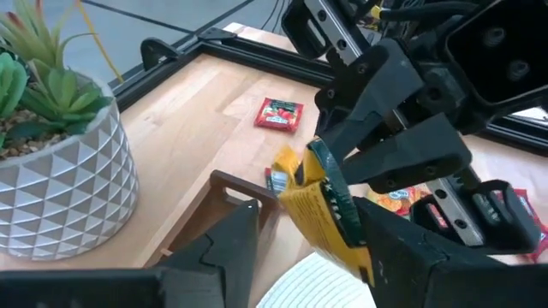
what depth is pixel (424, 161) at
(in centimeters)

13 cm.

Which is nearest the camera out of pixel (354, 119) and pixel (501, 222)?

Pixel (354, 119).

Depth check: which is nearer the camera, pixel (107, 147) or pixel (153, 111)?

Pixel (107, 147).

What depth would a depth sensor at the camera report for pixel (119, 123)? (in centimeters)

23 cm.

Let me know the depth of pixel (466, 184). (in centimeters)

16 cm.

